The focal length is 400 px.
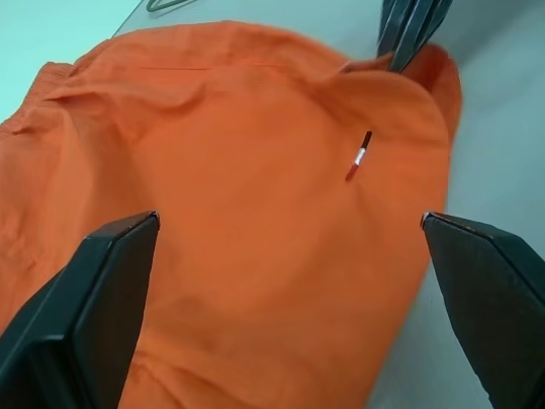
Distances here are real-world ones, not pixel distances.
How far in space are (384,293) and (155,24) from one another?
0.36 meters

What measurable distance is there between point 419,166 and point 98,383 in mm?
194

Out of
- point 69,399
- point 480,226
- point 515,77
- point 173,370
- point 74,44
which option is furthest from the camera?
point 74,44

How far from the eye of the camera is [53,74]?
35.2 cm

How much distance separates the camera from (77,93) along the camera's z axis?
1.002 feet

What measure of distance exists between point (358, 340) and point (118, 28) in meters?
0.41

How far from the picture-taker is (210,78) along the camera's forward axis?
0.29 meters

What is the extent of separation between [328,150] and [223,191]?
2.61 inches

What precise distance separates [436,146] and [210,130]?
141 mm

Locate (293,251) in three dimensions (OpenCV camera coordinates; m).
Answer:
(0.011, 0.024, 0.204)

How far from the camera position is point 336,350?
173 millimetres

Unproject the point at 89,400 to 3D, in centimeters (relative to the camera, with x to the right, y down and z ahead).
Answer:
(-3.0, 3.2, 6.4)

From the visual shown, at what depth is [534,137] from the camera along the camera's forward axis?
220mm

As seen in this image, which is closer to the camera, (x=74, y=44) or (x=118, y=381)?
(x=118, y=381)

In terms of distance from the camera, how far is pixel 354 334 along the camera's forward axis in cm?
17.7

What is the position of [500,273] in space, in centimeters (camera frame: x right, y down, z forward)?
(4.2, 1.3, 7.5)

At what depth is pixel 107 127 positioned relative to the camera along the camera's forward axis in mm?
286

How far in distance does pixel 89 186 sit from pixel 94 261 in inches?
7.61

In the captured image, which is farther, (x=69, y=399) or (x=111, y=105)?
(x=111, y=105)

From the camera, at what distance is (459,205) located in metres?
0.21

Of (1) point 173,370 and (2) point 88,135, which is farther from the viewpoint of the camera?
(2) point 88,135

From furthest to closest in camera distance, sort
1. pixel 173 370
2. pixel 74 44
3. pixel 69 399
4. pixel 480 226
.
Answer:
pixel 74 44, pixel 173 370, pixel 480 226, pixel 69 399

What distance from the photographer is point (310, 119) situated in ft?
0.83
